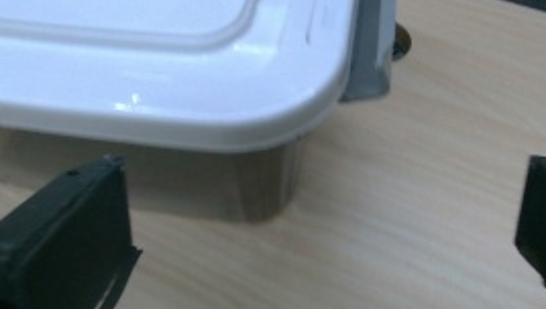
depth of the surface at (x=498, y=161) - 27.3 cm.
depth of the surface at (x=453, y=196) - 26.3 cm.
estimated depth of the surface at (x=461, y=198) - 26.1 cm.
